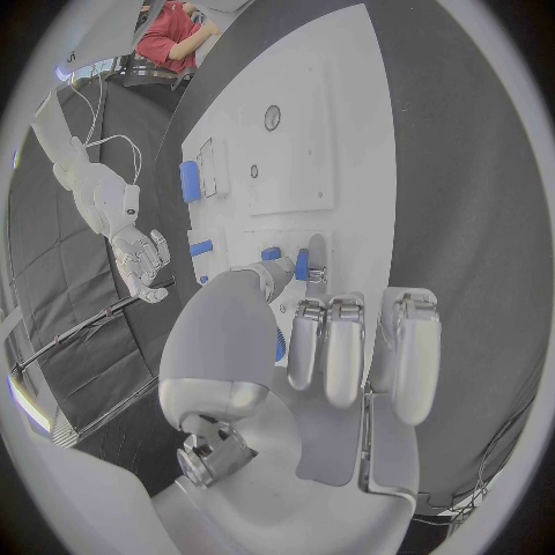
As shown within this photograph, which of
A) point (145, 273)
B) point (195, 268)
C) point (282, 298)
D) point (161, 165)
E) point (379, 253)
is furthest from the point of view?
point (161, 165)

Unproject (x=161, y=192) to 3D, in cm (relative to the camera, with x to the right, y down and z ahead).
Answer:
(-49.0, -28.7, 50.3)

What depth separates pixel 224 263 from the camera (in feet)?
0.83

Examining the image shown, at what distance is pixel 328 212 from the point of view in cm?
13.0

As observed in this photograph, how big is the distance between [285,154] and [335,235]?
0.258 ft

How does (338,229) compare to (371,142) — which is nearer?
(371,142)

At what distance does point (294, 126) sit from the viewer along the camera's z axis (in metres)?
0.12

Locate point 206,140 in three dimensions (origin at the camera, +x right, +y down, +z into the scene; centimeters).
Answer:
(-13.0, -19.7, 21.9)

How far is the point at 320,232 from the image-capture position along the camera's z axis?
136 millimetres

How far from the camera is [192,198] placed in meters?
0.25

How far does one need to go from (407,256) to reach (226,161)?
235 millimetres

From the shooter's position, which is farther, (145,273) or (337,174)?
(145,273)

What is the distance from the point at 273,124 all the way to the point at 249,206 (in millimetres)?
81

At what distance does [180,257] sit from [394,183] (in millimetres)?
560

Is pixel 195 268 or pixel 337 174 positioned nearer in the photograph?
pixel 337 174

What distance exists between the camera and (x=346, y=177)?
11.2 centimetres

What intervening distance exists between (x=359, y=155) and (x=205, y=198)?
0.26m

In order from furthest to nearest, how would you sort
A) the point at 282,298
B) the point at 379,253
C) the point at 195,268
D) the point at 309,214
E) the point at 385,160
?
1. the point at 195,268
2. the point at 282,298
3. the point at 309,214
4. the point at 379,253
5. the point at 385,160

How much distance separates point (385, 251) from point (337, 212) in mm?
49

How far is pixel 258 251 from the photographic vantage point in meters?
0.19

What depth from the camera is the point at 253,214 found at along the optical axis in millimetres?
180

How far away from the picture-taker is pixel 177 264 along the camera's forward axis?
1.704 feet

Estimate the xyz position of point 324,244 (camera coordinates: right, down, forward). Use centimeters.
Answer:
(4.0, -2.5, 13.6)
